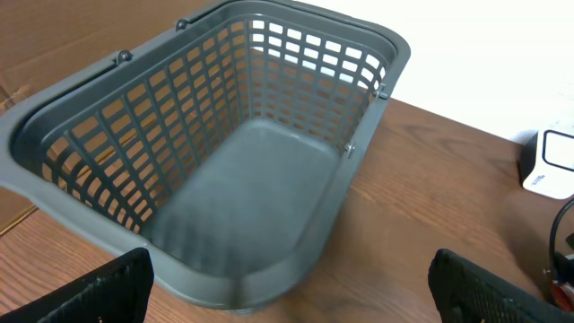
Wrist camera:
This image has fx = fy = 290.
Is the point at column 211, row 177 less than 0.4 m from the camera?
No
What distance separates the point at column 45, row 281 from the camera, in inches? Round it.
17 in from the camera.
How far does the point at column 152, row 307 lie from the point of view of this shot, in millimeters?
Estimated at 415 mm.
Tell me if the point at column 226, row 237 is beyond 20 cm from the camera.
Yes
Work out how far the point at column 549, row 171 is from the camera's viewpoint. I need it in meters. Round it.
Depth: 0.55 m.
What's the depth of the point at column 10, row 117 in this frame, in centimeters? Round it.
26 cm from the camera.
